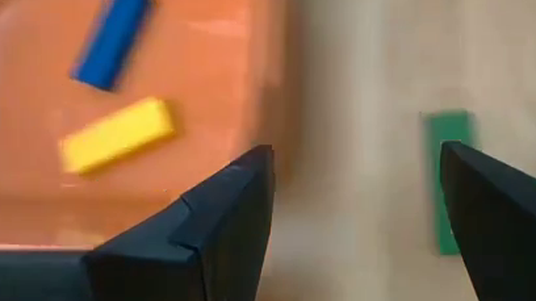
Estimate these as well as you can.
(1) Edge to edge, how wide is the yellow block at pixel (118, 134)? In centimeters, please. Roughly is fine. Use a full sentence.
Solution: Edge to edge, the yellow block at pixel (118, 134) spans 3 cm.
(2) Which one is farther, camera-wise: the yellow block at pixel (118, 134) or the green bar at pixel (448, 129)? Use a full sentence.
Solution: Between the yellow block at pixel (118, 134) and the green bar at pixel (448, 129), the one lying at greater depth is the yellow block.
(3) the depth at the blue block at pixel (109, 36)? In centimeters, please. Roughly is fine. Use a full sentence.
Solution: The depth of the blue block at pixel (109, 36) is 28 cm.
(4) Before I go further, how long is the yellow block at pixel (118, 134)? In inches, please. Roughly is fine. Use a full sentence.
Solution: The maximum extent of the yellow block at pixel (118, 134) is roughly 3 in.
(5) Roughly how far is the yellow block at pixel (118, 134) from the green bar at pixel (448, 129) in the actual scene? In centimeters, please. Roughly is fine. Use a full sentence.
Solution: The green bar at pixel (448, 129) lies at a distance from the yellow block at pixel (118, 134) of about 20 cm.
